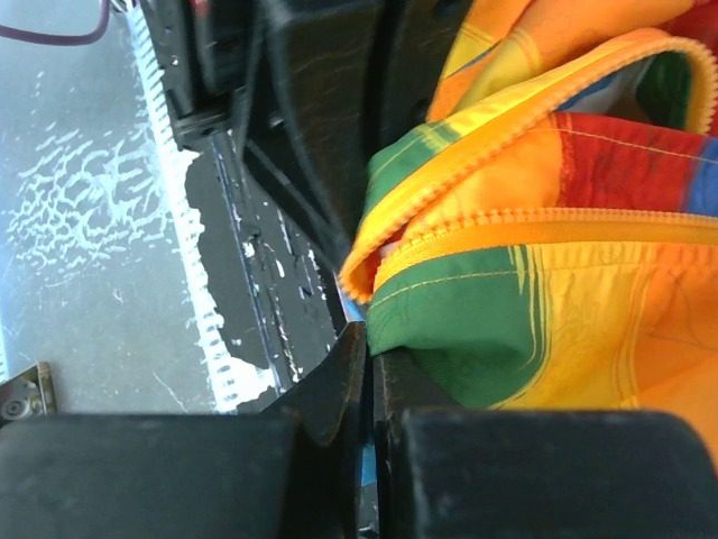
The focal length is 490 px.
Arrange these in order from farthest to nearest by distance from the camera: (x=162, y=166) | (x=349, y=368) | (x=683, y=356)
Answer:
(x=162, y=166)
(x=683, y=356)
(x=349, y=368)

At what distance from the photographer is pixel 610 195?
14.0cm

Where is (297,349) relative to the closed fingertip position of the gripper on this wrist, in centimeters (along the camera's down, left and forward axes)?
(3.6, 4.5, 18.8)

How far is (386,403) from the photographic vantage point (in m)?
0.085

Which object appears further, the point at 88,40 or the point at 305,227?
the point at 88,40

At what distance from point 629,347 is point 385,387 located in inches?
3.66

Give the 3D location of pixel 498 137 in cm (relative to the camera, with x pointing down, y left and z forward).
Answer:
(-3.5, -3.7, 12.6)

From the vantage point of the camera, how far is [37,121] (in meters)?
0.539

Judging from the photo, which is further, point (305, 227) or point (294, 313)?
point (294, 313)

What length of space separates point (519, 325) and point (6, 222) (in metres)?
0.643

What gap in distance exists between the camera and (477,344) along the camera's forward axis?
0.388 ft

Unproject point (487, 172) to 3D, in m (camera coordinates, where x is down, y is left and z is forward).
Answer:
(-0.025, -0.034, 0.126)

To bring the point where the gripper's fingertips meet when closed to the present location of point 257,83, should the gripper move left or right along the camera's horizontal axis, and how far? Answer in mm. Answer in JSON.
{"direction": "left", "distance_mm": 29}

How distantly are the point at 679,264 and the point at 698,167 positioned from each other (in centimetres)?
3.4

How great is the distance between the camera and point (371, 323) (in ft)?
0.409

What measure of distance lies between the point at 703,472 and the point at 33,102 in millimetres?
671

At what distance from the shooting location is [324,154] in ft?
0.430

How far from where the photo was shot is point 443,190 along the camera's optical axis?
126mm

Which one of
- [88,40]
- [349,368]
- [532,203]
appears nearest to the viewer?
[349,368]

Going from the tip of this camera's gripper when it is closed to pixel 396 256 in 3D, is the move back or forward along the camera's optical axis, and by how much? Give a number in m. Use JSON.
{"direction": "back", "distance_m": 0.022}

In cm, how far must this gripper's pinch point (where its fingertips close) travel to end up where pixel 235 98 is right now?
8.5

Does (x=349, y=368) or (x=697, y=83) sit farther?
(x=697, y=83)

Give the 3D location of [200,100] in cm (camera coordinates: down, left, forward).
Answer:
(-5.5, 5.1, 16.0)

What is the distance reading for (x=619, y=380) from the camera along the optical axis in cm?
14.3

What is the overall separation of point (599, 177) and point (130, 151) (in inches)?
16.46

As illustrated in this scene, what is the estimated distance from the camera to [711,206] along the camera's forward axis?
0.515ft

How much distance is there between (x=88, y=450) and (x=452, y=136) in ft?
0.381
